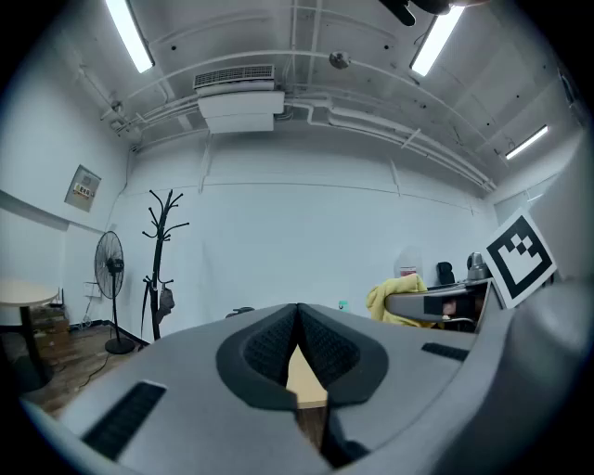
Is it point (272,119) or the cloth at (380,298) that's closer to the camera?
Closer: the cloth at (380,298)
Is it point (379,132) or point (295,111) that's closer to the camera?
Closer: point (379,132)
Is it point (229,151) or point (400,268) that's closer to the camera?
Closer: point (400,268)
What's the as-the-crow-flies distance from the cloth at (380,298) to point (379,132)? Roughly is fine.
They're about 2.3 m apart.
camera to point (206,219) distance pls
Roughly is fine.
Around 1.5 m.
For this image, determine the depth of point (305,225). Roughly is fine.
About 1.6 m from the camera.
